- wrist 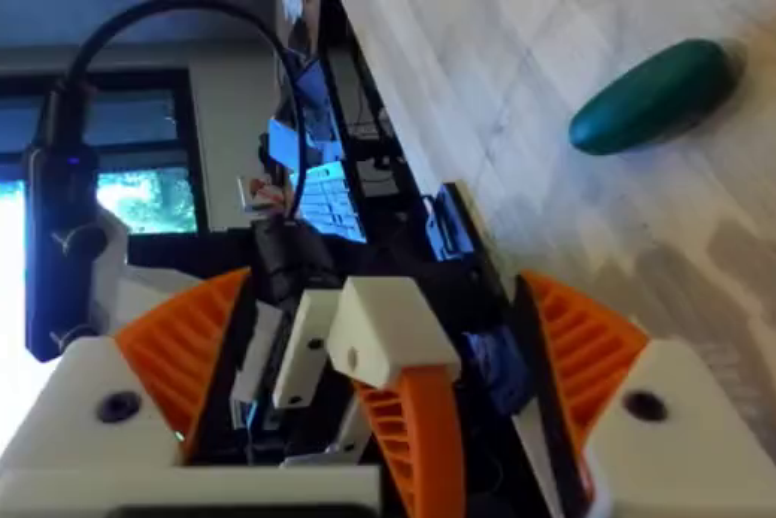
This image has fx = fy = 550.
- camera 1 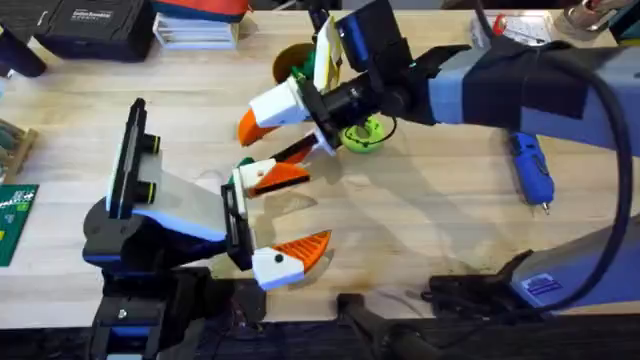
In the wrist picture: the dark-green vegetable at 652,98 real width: 3.5 cm
